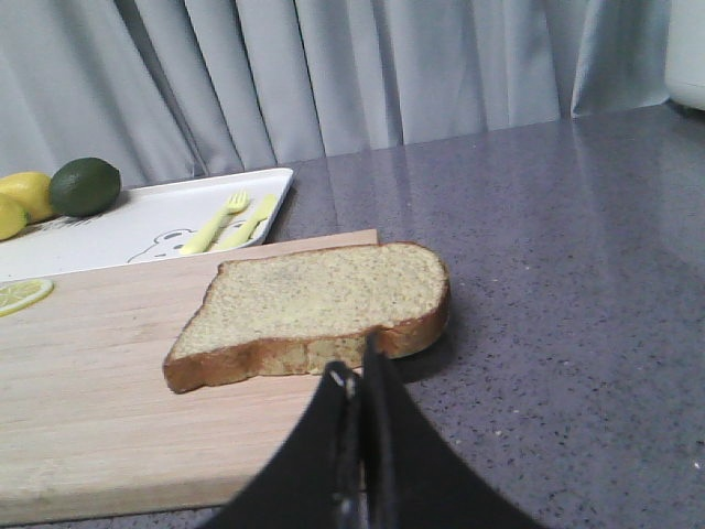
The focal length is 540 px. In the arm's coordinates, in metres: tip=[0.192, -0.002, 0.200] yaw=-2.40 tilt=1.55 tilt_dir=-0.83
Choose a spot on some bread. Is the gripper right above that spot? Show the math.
Bread: pixel (320, 301)
Spot straight below the gripper: below the picture
Offset right in the picture ≈ -0.030 m
Offset up in the picture ≈ 0.161 m
Picture right, in the arm's axes = (cos(yaw), sin(yaw)) = (cos(-2.40), sin(-2.40)) = (-0.737, -0.675)
Picture up, in the arm's axes = (-sin(yaw), cos(yaw)) = (0.675, -0.737)
Move = offset right · picture right + offset up · picture up = -0.030 · (-0.737, -0.675) + 0.161 · (0.675, -0.737) = (0.131, -0.098) m
New position = tip + move = (0.192, -0.002) + (0.131, -0.098) = (0.323, -0.100) m
Length of the move = √(0.131² + (-0.098)²) = 0.164 m
Lined up (within 0.02 m)? 0.164 ≥ 0.02, so no
